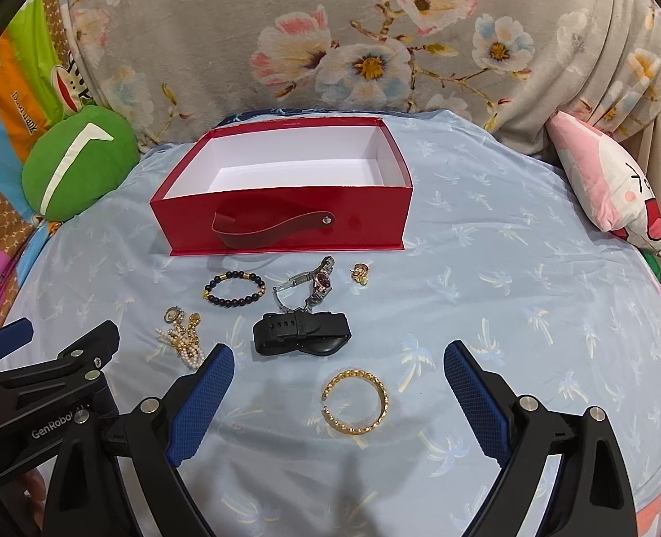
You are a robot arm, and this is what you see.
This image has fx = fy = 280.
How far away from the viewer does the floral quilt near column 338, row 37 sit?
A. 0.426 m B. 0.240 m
A
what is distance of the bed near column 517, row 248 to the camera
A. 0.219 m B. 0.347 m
B
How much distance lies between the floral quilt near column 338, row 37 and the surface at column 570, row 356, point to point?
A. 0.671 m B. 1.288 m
A
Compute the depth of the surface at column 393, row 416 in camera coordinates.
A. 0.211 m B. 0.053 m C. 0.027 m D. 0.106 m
A
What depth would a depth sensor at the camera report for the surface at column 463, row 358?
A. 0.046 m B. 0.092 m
B
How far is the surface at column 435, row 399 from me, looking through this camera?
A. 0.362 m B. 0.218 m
B
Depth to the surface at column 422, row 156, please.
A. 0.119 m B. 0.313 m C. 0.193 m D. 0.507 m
D
